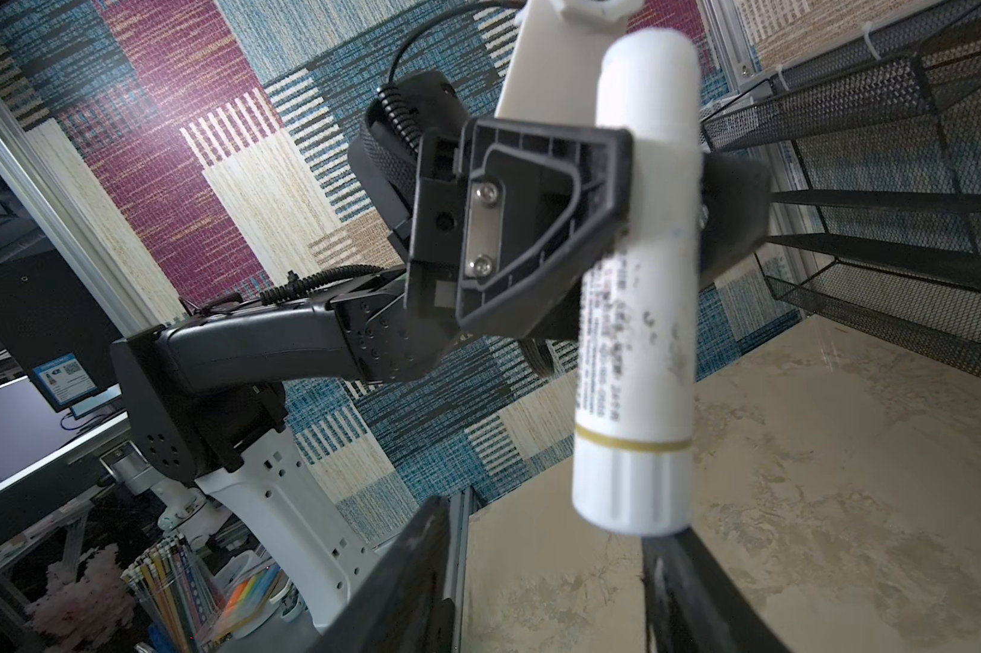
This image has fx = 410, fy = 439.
To face the white cylindrical tube seen at (638,307) head-on, the hand should translate 2cm to the right and 5cm up.
